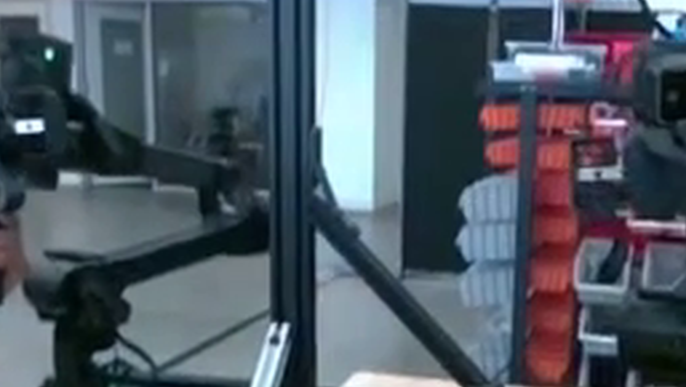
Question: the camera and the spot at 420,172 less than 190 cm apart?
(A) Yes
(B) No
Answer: B

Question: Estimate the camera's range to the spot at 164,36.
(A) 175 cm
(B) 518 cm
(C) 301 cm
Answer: B

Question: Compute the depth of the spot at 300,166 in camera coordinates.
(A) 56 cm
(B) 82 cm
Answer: B

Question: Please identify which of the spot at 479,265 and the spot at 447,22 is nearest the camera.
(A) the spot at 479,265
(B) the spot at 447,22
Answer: A

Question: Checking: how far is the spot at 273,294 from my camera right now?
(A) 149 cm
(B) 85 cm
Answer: B

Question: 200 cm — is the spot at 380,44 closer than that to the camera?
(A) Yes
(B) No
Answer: B

